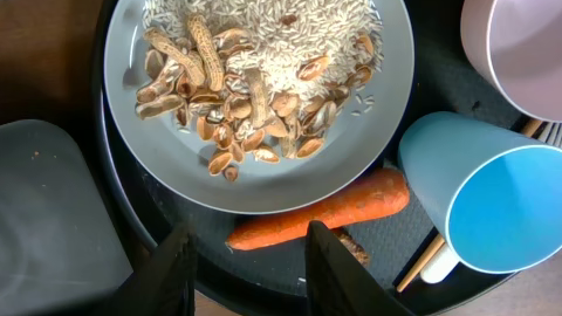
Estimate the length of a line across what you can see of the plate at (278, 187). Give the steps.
True span ≈ 18.5 cm
Opposite edges: (111, 110), (405, 12)
Span in pixels = sqrt((405 - 111)^2 + (110 - 12)^2) = 310 px
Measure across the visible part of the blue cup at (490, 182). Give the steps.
True span ≈ 7.5 cm
Opposite edges: (462, 261), (509, 131)
Span in pixels = sqrt((509 - 462)^2 + (261 - 131)^2) = 138 px
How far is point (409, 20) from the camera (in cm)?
22.3
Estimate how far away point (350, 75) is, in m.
0.244
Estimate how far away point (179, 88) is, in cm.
23.8
